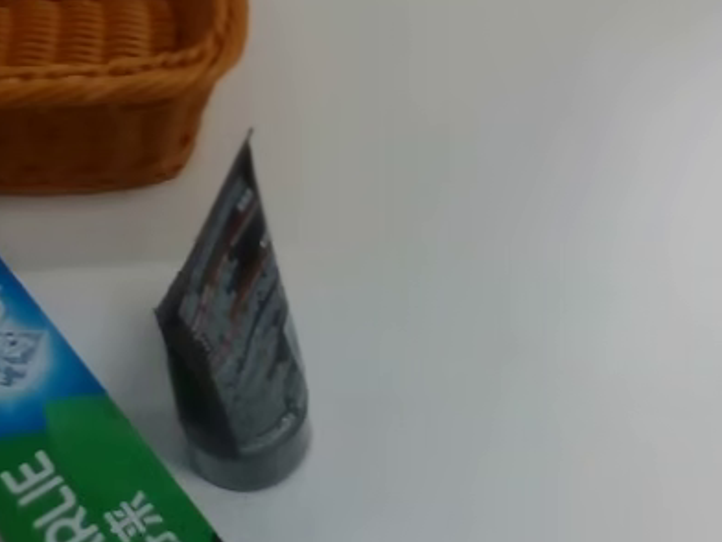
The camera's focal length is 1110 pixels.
What's the camera's distance to the point at (601, 271) (centimetres)? 47.8
What's the extra depth of the point at (617, 301) beyond the box at pixel (61, 471) (centimetres)? 9.8
How much distance separates the camera from the tube at pixel (232, 351) (centimetres)? 34.8
Which is farther from the spot the photo was taken from, the point at (328, 275) or the point at (376, 56)? point at (376, 56)
Which has the larger distance to the camera, the point at (46, 188) or the point at (37, 452)? point at (46, 188)
Can you tell how far the point at (11, 277) is from the camera (centimetres)? 42.4
